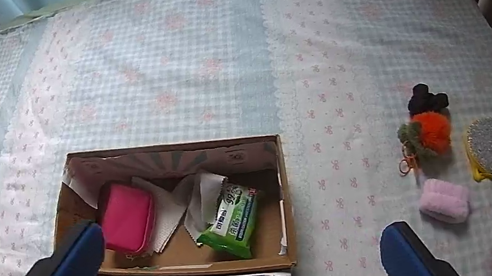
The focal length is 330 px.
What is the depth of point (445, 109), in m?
0.49
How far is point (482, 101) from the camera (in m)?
0.48
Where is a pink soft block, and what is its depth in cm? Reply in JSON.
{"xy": [446, 200], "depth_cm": 38.9}
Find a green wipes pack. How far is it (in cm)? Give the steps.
Position in the image: (234, 213)
Edge pixels: (223, 251), (244, 186)
Size in pixels = √((244 - 223)² + (251 - 186)²) = 68 px
Real size ≈ 9.4 cm
Distance = focal length × real size / size in pixels = 330 × 9.4 / 68 = 45.6 cm
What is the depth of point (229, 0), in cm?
68.9
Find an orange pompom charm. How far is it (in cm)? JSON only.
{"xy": [430, 130], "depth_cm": 42.6}
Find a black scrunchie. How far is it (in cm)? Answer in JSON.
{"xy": [428, 98], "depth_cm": 46.4}
